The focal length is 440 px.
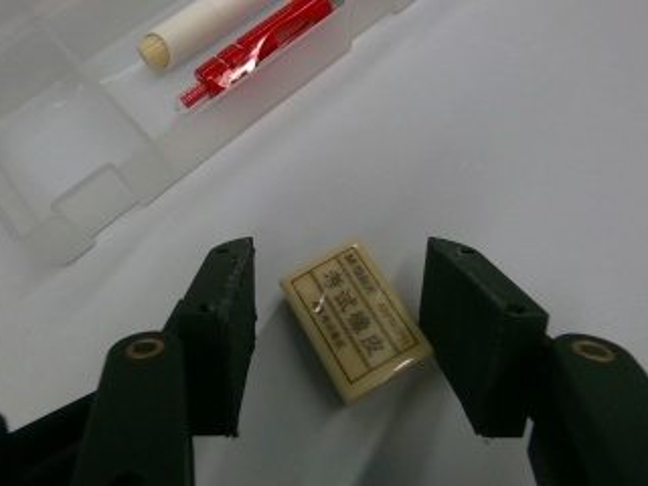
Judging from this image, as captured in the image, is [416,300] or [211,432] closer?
[211,432]

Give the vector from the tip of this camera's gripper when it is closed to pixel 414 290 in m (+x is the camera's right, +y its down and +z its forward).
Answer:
(0.019, 0.005, 0.002)

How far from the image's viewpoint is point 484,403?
71 mm

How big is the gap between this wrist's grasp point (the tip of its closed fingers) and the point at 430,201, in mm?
34

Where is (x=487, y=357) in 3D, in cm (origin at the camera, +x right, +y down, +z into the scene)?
(2.6, 1.8, 7.0)

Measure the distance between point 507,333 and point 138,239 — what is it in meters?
0.103

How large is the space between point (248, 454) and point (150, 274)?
55mm

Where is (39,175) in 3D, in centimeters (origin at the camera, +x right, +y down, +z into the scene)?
(-9.4, -2.2, 13.9)

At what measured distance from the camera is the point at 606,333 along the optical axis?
10.8 centimetres

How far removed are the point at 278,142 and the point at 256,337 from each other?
0.061 metres

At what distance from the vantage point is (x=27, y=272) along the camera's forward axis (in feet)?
0.413

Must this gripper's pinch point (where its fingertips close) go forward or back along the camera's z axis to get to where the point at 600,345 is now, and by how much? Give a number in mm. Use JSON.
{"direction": "back", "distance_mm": 47}

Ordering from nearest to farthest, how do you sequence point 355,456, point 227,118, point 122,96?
point 355,456
point 227,118
point 122,96

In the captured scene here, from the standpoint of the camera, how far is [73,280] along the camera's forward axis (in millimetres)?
124

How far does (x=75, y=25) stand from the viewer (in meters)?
0.149

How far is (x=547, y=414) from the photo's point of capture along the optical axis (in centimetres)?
6.4

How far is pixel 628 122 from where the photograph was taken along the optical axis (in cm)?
13.1

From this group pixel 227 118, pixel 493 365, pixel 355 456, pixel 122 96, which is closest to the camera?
pixel 493 365

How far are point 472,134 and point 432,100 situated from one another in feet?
0.057

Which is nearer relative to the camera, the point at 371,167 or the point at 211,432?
the point at 211,432

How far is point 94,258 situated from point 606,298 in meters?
0.138

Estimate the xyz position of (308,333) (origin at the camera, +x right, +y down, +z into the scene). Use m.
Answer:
(-0.004, 0.021, 0.101)

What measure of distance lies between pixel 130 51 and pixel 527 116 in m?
0.138

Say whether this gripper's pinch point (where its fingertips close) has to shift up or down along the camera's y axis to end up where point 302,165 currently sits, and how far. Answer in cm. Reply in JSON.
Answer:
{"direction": "up", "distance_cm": 3.1}

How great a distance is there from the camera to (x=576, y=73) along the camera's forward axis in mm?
139

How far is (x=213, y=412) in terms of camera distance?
0.071m

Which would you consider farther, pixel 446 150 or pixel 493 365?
pixel 446 150
